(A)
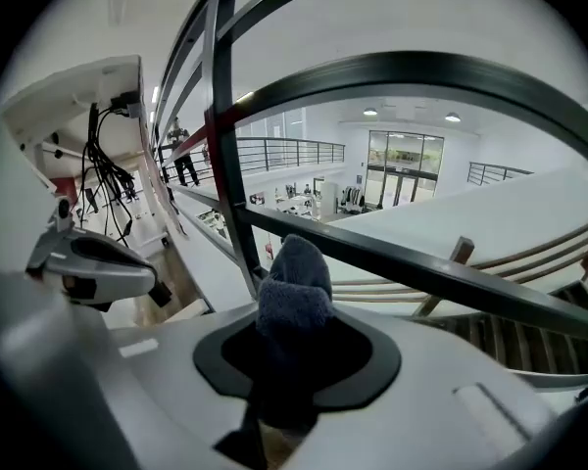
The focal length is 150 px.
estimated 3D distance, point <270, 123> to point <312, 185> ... 4.7 meters
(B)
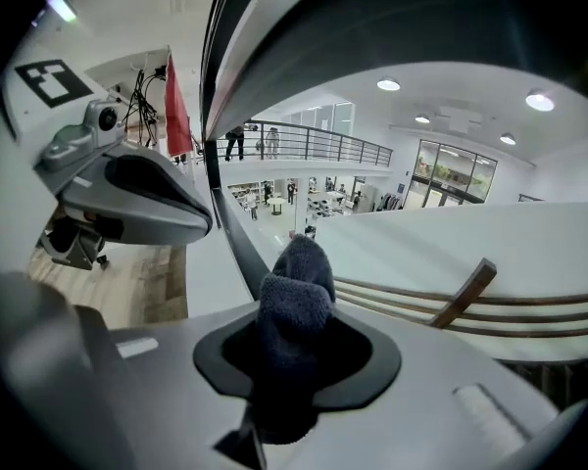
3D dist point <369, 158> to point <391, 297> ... 5.9 meters
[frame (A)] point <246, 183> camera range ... 3.0 meters
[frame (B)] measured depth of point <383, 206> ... 6.7 meters
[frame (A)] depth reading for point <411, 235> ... 1.3 meters
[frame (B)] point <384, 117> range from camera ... 4.5 meters
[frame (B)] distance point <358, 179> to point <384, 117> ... 3.8 meters
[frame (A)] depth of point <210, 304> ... 0.5 meters
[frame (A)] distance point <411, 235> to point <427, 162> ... 6.6 meters
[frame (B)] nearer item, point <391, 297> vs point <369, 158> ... Point <391, 297>
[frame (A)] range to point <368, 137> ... 5.8 meters
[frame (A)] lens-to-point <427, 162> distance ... 4.7 meters
